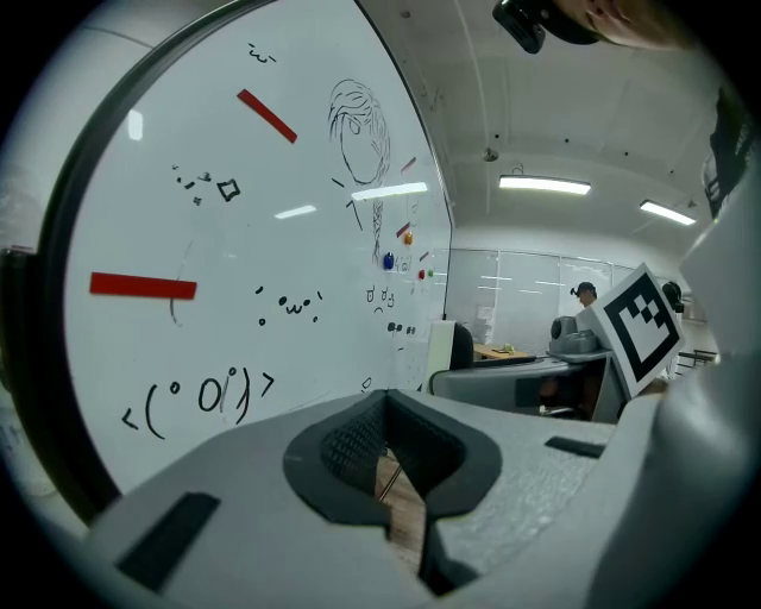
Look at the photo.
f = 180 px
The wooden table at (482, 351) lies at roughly 90 inches from the camera.
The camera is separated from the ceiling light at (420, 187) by 17 inches.
